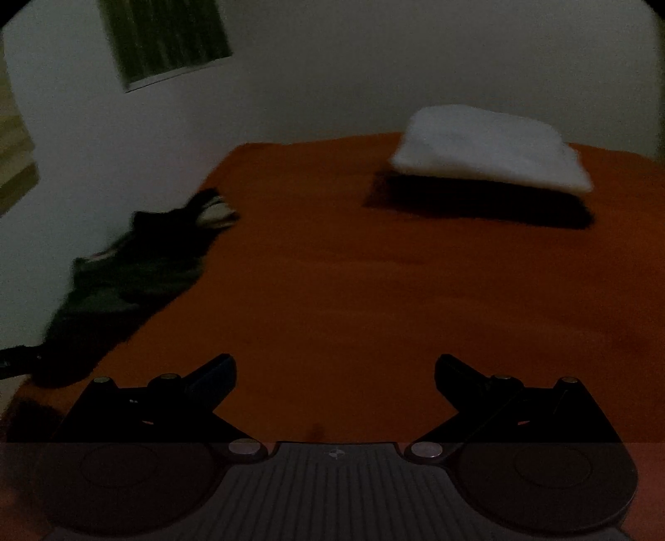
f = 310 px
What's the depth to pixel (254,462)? 54 millimetres
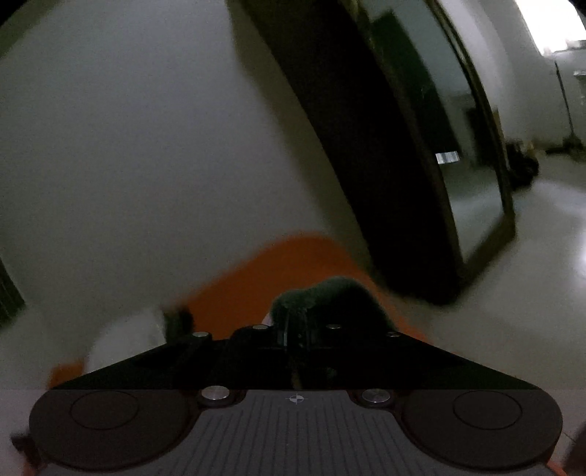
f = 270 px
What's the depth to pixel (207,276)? 1120 millimetres
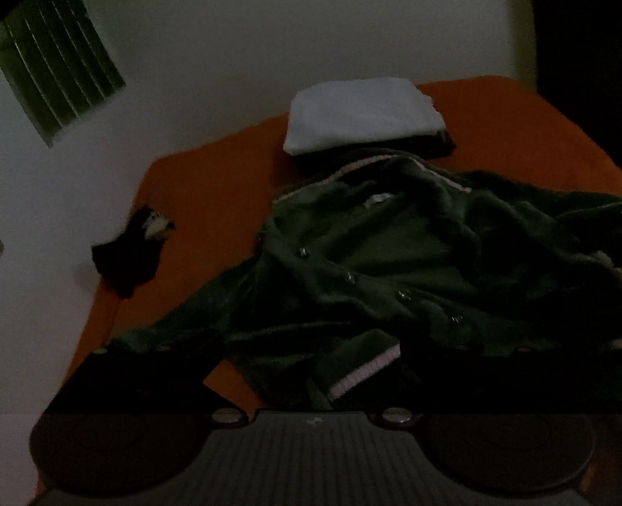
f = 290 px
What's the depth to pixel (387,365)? 318 millimetres
